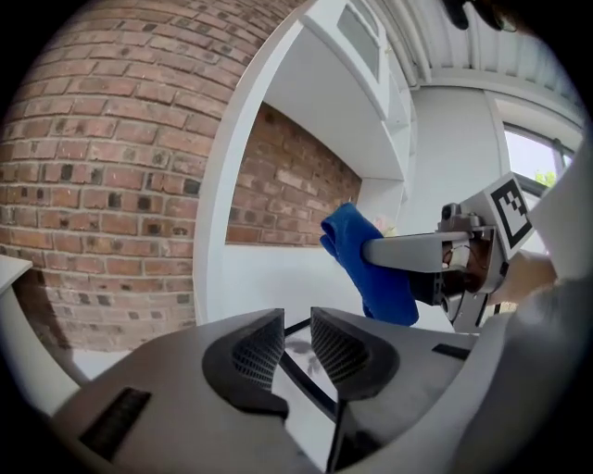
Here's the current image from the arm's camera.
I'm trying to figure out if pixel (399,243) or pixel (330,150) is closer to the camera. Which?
pixel (399,243)

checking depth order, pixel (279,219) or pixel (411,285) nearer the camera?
pixel (411,285)

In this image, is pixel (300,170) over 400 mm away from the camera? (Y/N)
Y

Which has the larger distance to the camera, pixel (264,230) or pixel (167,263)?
pixel (264,230)

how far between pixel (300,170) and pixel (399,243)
around 510 mm

